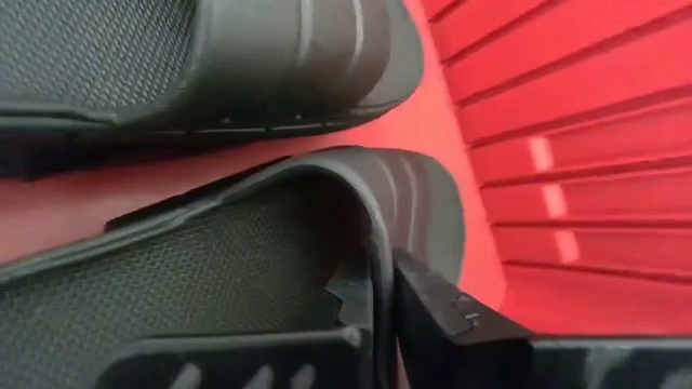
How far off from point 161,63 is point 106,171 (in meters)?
0.074

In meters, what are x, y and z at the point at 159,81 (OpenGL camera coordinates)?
(-0.048, 0.030, -0.088)

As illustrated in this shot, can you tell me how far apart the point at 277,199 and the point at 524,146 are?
188 millimetres

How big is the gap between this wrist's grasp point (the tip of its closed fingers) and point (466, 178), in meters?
0.177

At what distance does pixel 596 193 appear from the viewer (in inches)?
8.31

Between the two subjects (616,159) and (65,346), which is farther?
(616,159)

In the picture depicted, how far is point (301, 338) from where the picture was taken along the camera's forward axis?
3.6 cm

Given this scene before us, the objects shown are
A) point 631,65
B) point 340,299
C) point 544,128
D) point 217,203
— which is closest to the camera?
point 340,299

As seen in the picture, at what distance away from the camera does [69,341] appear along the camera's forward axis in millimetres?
88

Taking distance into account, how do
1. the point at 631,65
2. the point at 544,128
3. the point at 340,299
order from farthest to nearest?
1. the point at 544,128
2. the point at 631,65
3. the point at 340,299

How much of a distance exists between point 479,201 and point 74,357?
0.828 feet

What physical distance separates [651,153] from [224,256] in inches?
8.45

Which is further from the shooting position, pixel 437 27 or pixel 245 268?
pixel 437 27

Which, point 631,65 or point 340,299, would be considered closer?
point 340,299

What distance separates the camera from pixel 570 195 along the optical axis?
22.3 cm

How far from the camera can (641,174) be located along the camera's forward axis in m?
0.188

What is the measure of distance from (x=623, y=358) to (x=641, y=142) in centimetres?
19.9

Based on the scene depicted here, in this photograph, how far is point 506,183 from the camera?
0.254 metres

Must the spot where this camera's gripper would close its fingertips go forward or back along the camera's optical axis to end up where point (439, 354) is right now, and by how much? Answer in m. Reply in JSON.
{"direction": "back", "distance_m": 0.048}

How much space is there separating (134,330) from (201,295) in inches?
0.74

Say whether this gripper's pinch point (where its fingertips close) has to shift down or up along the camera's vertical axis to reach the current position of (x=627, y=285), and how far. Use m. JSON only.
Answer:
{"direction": "down", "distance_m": 0.034}

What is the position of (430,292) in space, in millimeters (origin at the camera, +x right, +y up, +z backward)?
(18, -20, -75)

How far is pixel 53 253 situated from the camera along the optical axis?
8.7cm

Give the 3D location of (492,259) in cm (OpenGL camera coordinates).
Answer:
(11.2, -4.8, -27.1)

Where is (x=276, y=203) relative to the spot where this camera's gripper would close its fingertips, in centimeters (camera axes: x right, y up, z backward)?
(-3.4, 1.7, -0.7)

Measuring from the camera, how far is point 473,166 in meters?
0.268

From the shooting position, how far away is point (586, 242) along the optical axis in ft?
0.739
